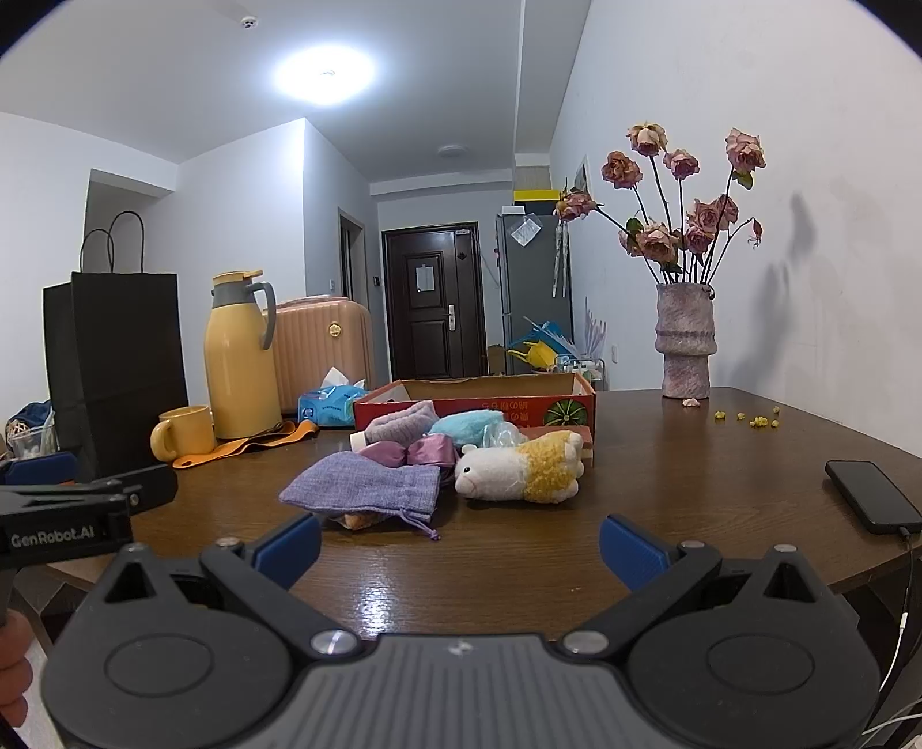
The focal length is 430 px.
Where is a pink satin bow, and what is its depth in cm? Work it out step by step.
Position in the image: (412, 453)
Opposite edges: (360, 450), (455, 451)
Apparent size = sqrt((455 - 360)**2 + (451 - 450)**2) = 95 px
Actual size ~ 10.1 cm
Depth = focal length * actual size / apparent size = 430 * 10.1 / 95 = 45.7 cm
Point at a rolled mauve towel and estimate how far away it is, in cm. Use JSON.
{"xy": [400, 420], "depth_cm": 51.8}
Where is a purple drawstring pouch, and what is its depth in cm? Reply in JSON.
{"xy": [365, 487], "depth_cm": 37.2}
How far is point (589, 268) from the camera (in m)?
2.545
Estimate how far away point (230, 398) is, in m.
0.700
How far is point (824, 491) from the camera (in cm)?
32.0
